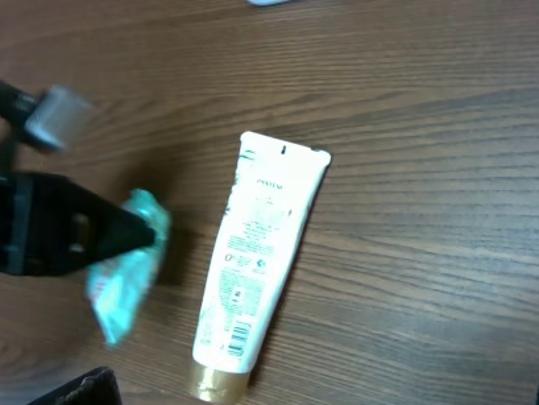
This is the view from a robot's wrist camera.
Q1. Scanning the image right to left, which of the teal packet at <120, 279> or the tube would the arm reach last?
A1. The teal packet.

Q2. Which direction, right or left from the camera's perspective, does the tube travel if someone pushes it directly away from the teal packet at <120, 279>?
A2. Right.

